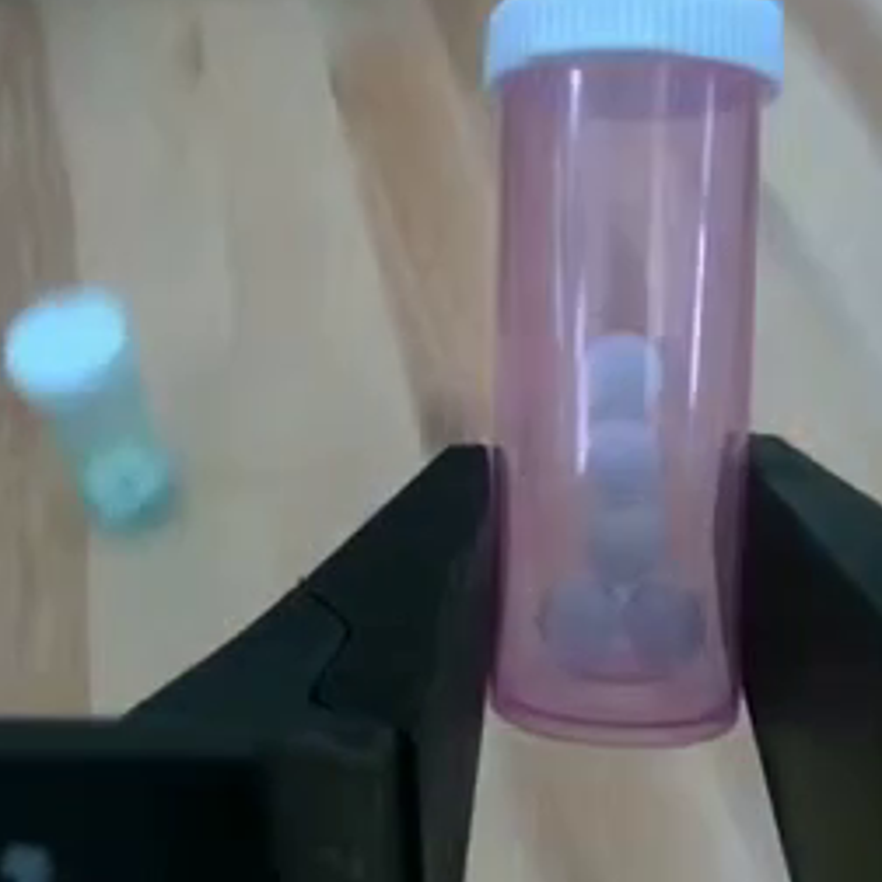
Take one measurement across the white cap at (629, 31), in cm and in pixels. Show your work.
Actual span ≈ 2.5 cm
Edge pixels: (492, 28), (782, 36)
Apparent span = √((782 - 492)² + (36 - 28)²) = 290 px
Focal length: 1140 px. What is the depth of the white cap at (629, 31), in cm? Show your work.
Distance = focal length × actual span / apparent span = 1140 × 2.5 / 290 = 9.8 cm
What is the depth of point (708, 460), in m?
0.10
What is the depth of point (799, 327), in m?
0.33
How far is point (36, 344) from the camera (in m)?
0.25
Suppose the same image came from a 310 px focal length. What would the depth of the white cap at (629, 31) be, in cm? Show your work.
Distance = focal length × actual span / apparent span = 310 × 2.5 / 290 = 2.7 cm
